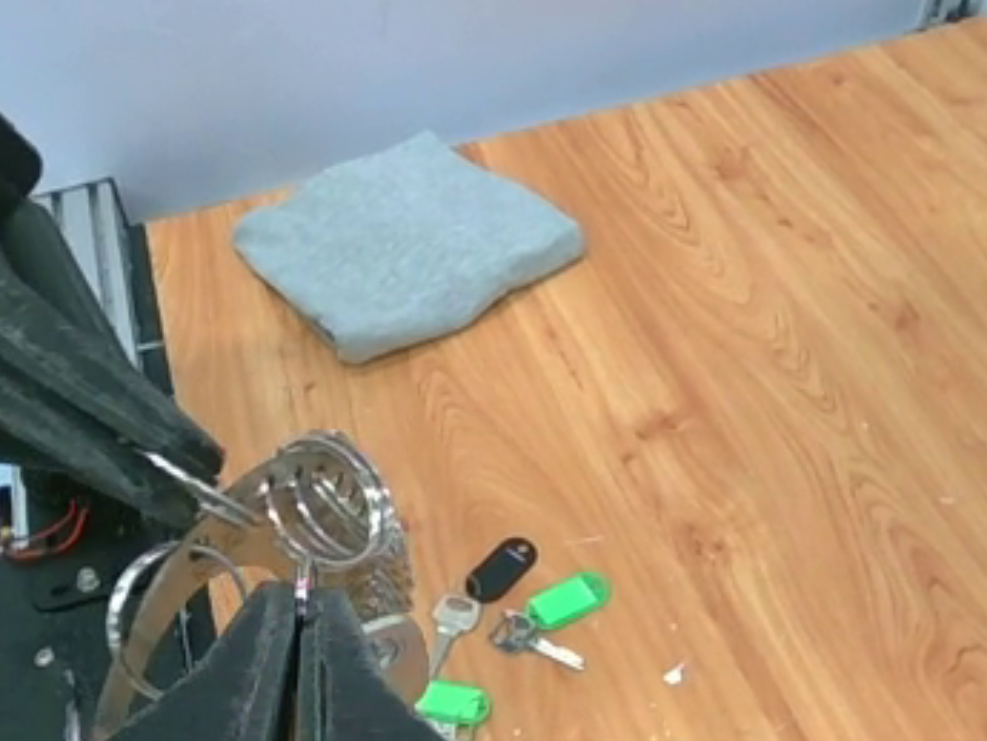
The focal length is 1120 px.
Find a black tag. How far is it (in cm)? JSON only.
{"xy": [493, 576], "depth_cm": 61.6}
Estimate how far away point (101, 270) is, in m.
0.835
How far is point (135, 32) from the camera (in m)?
0.815
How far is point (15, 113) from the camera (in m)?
0.842
